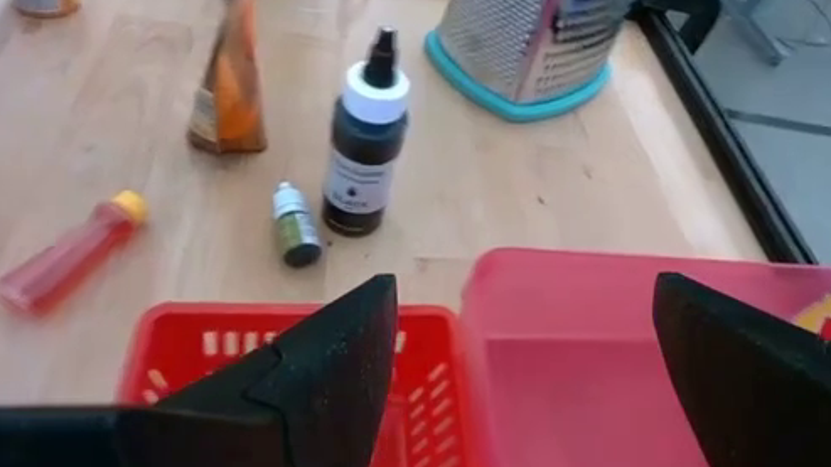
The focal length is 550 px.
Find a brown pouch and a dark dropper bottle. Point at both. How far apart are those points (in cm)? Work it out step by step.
Brown pouch: pixel (228, 86), depth ≈ 26.6 cm
Dark dropper bottle: pixel (364, 144), depth ≈ 24.8 cm
Difference in the image plane ≈ 7.7 cm
Depth difference = 26.6 - 24.8 = 1.8 cm
Distance = √(difference in the image plane² + depth difference²) = √(7.7² + 1.8²) = 7.9 cm
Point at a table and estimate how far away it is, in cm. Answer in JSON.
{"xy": [66, 115], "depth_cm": 29.6}
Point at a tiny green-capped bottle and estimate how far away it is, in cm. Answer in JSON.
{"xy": [290, 225], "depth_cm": 27.1}
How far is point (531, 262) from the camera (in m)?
0.241
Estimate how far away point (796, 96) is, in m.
2.549
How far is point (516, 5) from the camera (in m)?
0.359
